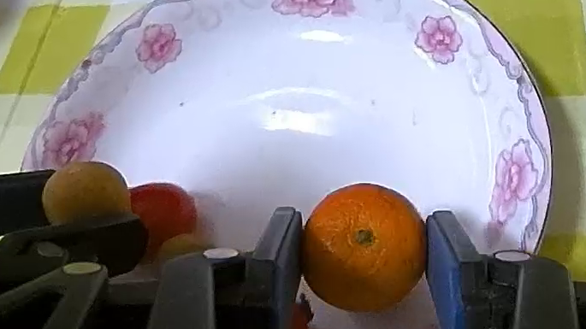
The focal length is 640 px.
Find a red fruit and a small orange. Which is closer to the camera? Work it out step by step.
Red fruit: pixel (164, 207), depth ≈ 20.2 cm
Small orange: pixel (366, 246), depth ≈ 13.6 cm
Comparison: 13.6 < 20.2
Closer: small orange
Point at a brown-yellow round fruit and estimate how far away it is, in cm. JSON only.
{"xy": [85, 190], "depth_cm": 17.6}
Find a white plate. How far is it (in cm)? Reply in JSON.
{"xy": [301, 100], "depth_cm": 24.5}
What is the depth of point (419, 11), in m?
0.24
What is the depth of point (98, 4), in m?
0.31
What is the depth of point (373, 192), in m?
0.14
